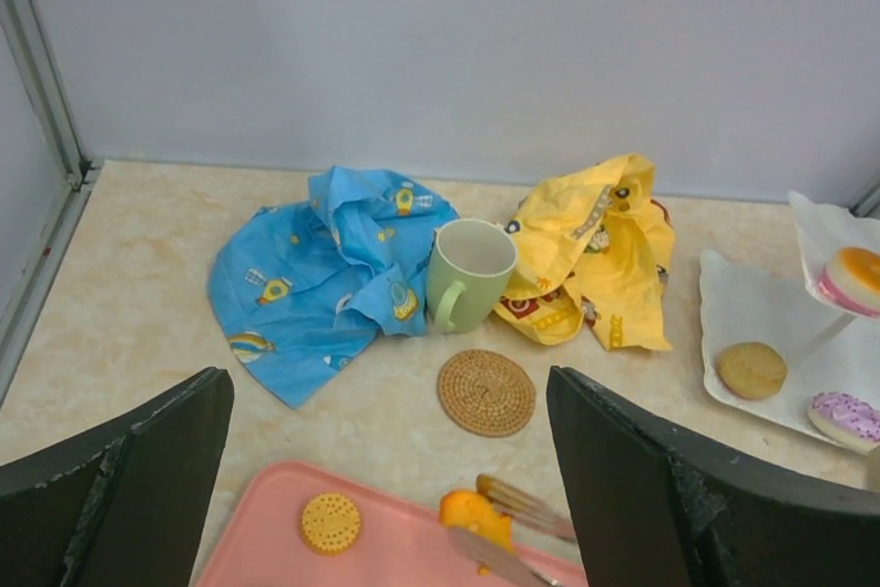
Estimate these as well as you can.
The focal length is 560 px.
| the round yellow biscuit seen at 331,524 physical width | 4.7 cm |
| the pink tray seen at 403,576 distance to camera | 42.8 cm |
| depth of the yellow cloth seen at 588,228 | 61.2 cm |
